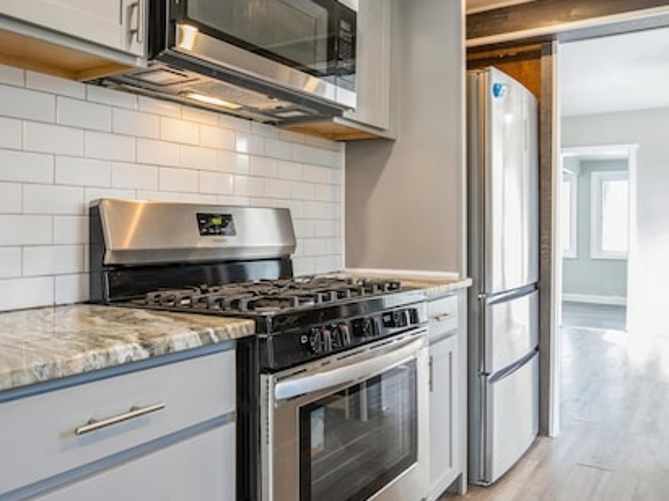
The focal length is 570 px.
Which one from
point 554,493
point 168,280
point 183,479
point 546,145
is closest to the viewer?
point 183,479

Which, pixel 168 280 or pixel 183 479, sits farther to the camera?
pixel 168 280

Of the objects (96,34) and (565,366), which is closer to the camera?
(96,34)

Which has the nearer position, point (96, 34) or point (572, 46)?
point (96, 34)

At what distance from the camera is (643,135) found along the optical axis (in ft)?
19.1

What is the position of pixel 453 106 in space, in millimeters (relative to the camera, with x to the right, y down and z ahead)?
(505, -611, 2357)

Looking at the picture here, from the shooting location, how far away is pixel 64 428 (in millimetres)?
993

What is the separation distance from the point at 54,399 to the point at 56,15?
2.75 ft

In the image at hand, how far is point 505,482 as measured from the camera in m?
2.49

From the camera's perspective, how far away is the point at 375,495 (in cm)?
166

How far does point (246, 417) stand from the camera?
1308 millimetres

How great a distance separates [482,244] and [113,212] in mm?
1482

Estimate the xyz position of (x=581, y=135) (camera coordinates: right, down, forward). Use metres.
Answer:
(2.85, -1.32, 6.27)

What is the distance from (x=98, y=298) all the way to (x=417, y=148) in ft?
4.64

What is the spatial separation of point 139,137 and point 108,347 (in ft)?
3.20

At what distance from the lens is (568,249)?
27.1ft

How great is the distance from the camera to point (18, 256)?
1.55 metres

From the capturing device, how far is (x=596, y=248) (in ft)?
26.2

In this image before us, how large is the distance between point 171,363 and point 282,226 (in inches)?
45.0

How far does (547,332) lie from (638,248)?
3.58 m

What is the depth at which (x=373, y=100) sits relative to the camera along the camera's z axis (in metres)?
2.35

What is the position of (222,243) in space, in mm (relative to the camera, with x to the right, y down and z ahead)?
(-374, -27, 1988)

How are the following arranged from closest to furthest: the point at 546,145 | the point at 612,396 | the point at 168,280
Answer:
the point at 168,280 < the point at 546,145 < the point at 612,396
